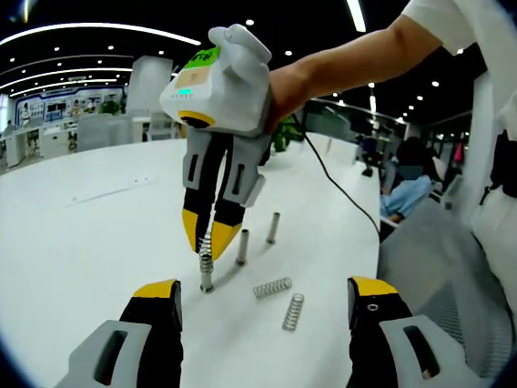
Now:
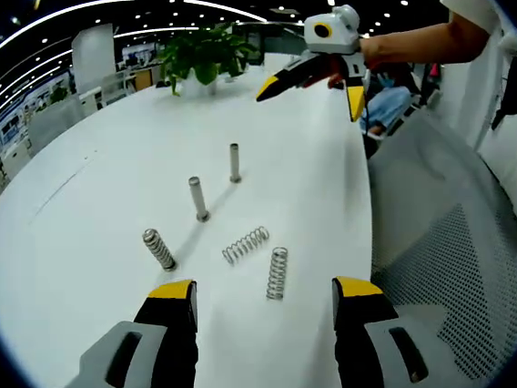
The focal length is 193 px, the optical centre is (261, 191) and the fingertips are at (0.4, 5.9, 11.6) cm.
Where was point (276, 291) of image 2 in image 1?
[290, 326]
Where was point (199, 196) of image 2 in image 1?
[244, 245]
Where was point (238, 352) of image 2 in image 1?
[251, 367]
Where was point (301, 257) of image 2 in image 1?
[314, 305]
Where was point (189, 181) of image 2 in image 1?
[241, 232]
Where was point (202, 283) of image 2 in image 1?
[231, 310]
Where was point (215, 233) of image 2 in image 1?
[248, 275]
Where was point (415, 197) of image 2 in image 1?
[413, 271]
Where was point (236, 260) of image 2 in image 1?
[262, 298]
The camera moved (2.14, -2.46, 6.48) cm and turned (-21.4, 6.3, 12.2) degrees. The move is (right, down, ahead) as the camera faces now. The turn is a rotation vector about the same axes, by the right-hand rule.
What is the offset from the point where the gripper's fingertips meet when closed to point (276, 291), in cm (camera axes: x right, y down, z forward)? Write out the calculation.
In image 1: (290, 326)
Lens distortion: too large to triangulate
Estimated depth ~ 16.6 cm
Right of the camera ~ 1.4 cm
Down from the camera ~ 9.5 cm
From the fingertips = (right, down, depth) - fingertips = (1.4, 9.5, 16.6) - (0.4, 5.9, 11.6) = (1.0, 3.6, 5.0) cm
Would the fingertips close on that exact spot? no
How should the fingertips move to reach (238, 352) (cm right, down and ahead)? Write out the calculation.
In image 1: (251, 367)
Lens distortion: too large to triangulate
Estimated depth ~ 12.1 cm
Right of the camera ~ -1.9 cm
Down from the camera ~ 13.7 cm
From the fingertips = (right, down, depth) - fingertips = (-1.9, 13.7, 12.1) - (0.4, 5.9, 11.6) = (-2.3, 7.8, 0.5) cm
Would the fingertips close on that exact spot? no
